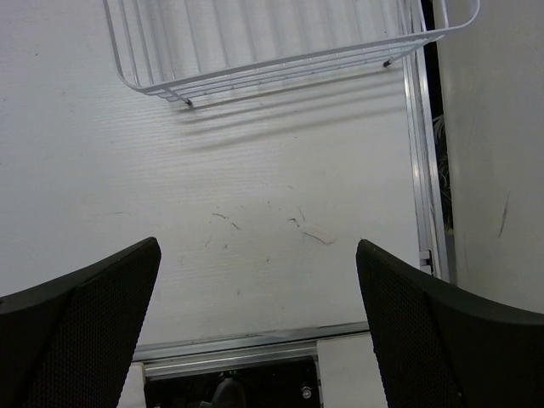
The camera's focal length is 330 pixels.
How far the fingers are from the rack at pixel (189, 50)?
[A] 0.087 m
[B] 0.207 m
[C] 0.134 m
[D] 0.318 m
[D] 0.318 m

